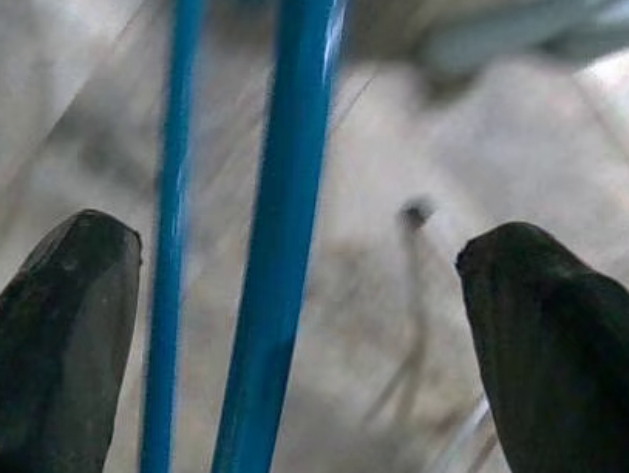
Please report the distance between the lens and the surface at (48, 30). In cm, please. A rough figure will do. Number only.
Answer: 71
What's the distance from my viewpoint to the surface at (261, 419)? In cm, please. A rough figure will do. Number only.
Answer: 10
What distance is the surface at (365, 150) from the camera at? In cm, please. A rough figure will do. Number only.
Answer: 90
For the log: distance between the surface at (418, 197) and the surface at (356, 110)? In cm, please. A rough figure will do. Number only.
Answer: 16
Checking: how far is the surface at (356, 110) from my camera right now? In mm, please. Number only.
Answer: 891
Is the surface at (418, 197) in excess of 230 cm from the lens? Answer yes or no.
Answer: no
